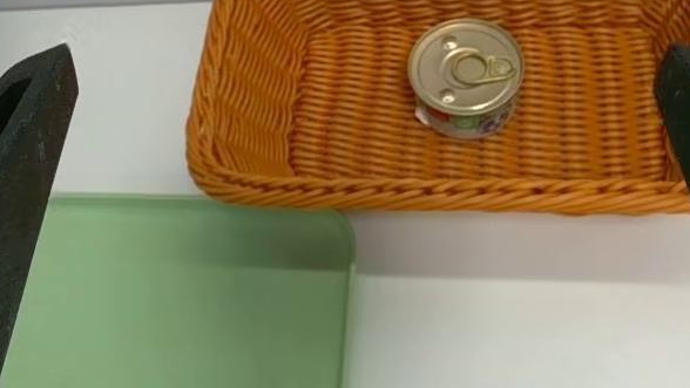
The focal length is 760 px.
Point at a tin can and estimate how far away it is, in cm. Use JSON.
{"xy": [465, 66], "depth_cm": 44.9}
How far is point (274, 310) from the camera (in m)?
0.441
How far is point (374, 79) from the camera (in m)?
0.502
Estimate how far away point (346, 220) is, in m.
0.457
